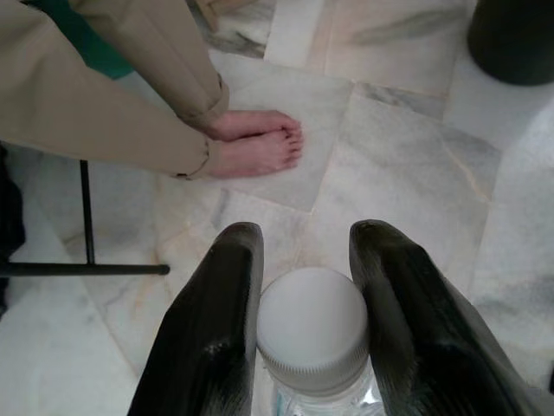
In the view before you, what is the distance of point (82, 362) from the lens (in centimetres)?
79.4

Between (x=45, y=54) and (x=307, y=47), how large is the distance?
63.3 cm

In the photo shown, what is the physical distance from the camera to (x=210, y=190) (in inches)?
31.52

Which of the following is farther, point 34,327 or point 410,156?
point 34,327

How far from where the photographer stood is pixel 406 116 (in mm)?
753

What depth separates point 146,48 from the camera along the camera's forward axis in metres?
0.509

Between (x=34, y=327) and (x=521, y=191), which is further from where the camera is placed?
(x=34, y=327)

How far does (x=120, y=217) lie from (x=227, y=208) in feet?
0.902

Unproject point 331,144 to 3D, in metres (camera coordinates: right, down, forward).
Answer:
(0.120, -0.140, 0.766)

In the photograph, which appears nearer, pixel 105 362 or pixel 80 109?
pixel 80 109

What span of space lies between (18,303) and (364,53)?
103.7 cm

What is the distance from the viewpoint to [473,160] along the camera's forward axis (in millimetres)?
704

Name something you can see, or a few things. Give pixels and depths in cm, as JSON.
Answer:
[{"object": "plastic bottle", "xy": [313, 333], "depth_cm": 7.7}]

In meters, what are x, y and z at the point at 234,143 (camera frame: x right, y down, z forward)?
(-0.088, -0.134, 0.727)

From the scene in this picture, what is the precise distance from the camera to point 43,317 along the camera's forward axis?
84.4 cm

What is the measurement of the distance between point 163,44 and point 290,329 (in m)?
0.547

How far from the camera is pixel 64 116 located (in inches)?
14.96

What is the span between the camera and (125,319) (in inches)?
30.99
